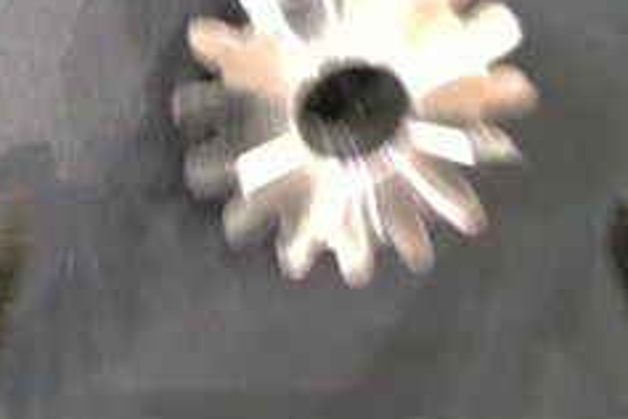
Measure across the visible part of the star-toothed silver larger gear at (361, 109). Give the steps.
Real span ≈ 4.4 cm
Edge pixels: (188, 29), (479, 164)
Span in pixels = √((479 - 188)² + (164 - 29)²) = 321 px
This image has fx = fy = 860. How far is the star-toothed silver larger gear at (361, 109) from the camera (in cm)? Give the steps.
Depth = focal length · real span / span in pixels = 860 · 4.4 / 321 = 11.8 cm
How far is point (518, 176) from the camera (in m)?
0.153
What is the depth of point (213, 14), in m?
0.141
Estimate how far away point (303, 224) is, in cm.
12.5
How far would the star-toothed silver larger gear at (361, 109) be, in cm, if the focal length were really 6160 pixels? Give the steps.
Depth = focal length · real span / span in pixels = 6160 · 4.4 / 321 = 84.4 cm
